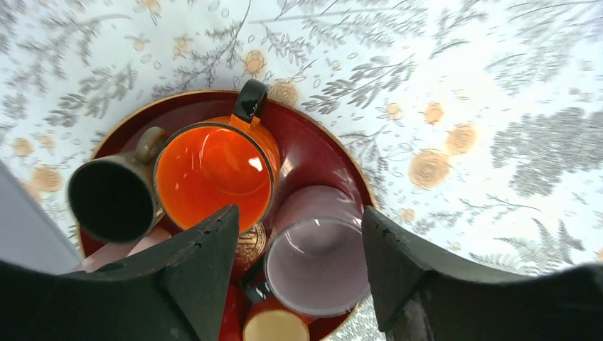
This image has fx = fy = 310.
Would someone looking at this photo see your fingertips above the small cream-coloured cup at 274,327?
Yes.
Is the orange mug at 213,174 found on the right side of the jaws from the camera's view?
no
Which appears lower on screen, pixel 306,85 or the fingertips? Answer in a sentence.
The fingertips are lower in the photo.
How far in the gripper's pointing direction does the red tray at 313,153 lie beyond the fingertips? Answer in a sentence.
Along where the gripper points, the separation between its tips and the red tray at 313,153 is 4.9 in.
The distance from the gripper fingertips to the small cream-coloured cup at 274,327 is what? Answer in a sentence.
The separation between the fingertips and the small cream-coloured cup at 274,327 measures 7.6 in.
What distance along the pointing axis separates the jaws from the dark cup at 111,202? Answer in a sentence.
Along the gripper's pointing direction, the dark cup at 111,202 lies ahead of the fingertips by 2.0 in.
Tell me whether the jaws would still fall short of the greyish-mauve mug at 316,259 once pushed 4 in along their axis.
no
